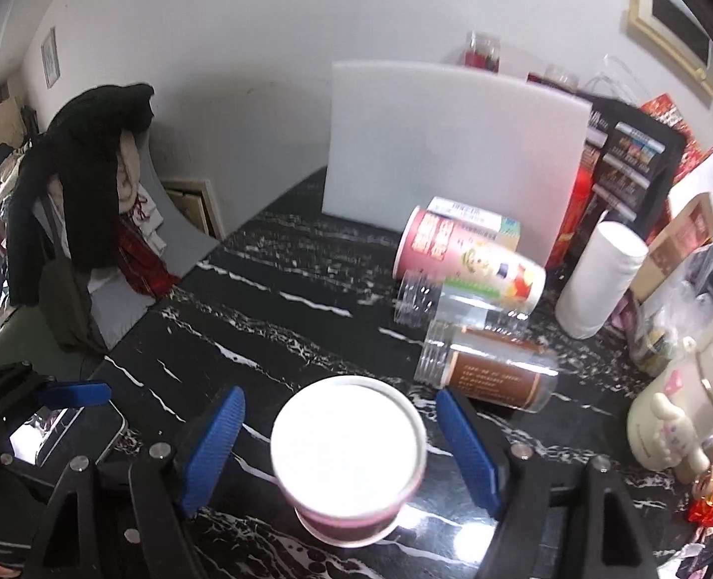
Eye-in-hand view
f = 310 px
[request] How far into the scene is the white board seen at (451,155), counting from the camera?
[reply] 35.9 cm.
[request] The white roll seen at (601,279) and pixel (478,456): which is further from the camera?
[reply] The white roll seen at (601,279).
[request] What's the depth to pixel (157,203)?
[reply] 79.1 cm.
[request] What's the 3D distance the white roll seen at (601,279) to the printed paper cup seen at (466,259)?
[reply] 16.2 cm.
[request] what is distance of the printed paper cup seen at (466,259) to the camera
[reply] 30.5 cm.
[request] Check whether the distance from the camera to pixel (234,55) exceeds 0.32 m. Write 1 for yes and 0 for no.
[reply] 1
